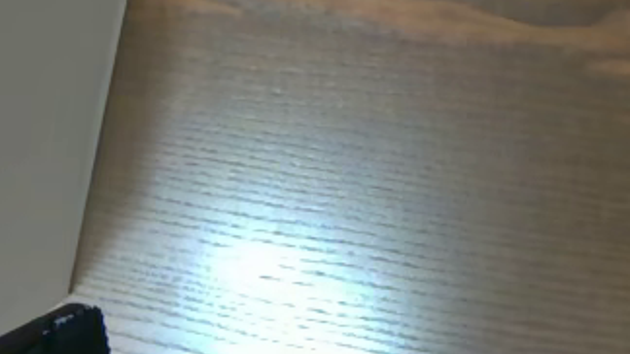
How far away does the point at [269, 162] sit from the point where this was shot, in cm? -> Looks like 27.1 cm.
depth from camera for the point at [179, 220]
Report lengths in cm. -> Depth: 28.7 cm.
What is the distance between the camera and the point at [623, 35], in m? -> The camera is 0.226 m from the point at [623, 35].
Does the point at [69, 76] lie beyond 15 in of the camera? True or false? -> False.
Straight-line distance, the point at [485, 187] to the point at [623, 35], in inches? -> Just about 3.2 in.
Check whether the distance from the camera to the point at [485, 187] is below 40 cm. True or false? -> True.
